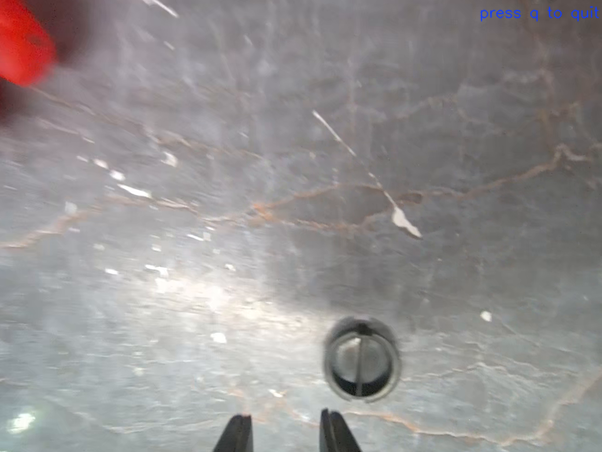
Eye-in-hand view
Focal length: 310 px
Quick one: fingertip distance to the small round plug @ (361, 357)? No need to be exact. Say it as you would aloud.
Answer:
Three inches.
